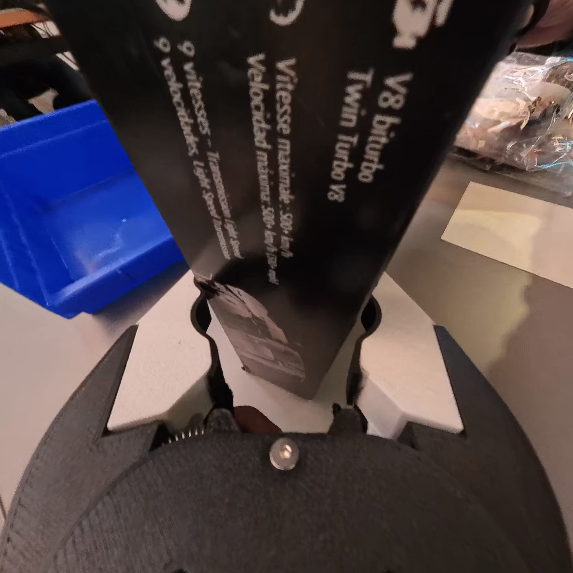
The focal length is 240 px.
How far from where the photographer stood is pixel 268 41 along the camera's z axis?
0.037 m

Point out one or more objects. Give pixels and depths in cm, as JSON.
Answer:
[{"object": "blue bin", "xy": [77, 217], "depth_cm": 36.4}, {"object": "grey table", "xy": [465, 310], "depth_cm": 25.0}, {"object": "tall black lego box", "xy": [279, 155], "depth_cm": 5.0}]

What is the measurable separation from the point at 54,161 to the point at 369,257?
0.513 metres

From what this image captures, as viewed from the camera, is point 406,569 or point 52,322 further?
point 52,322

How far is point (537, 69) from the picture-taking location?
39.5 cm

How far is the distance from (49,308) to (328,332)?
257 mm

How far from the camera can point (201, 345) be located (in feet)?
0.258

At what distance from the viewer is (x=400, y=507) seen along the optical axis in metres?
0.042

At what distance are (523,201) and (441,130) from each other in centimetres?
44.3

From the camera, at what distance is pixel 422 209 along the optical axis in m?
0.342

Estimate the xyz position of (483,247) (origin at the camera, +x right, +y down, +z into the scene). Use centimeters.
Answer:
(24.2, -4.8, 29.6)

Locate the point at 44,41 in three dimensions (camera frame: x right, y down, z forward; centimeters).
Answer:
(-101.4, -102.7, 100.8)

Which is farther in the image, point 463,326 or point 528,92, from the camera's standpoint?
point 528,92

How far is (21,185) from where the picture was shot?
1.160 ft

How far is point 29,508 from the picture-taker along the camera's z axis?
45 mm

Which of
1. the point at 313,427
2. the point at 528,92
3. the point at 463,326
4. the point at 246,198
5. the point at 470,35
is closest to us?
the point at 470,35

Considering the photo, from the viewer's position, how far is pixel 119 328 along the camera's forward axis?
259 millimetres

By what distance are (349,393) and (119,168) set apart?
0.524 meters
